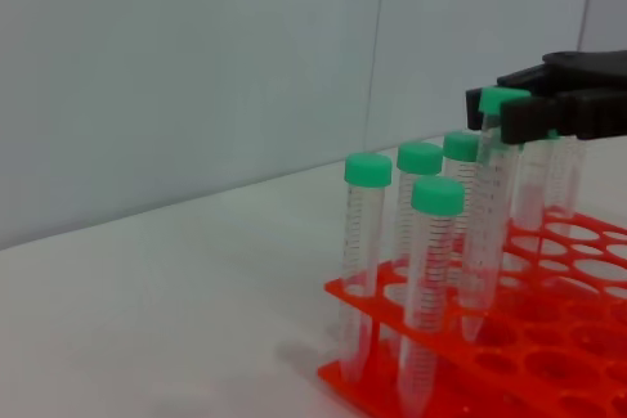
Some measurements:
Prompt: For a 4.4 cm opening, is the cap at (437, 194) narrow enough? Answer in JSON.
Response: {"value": true}

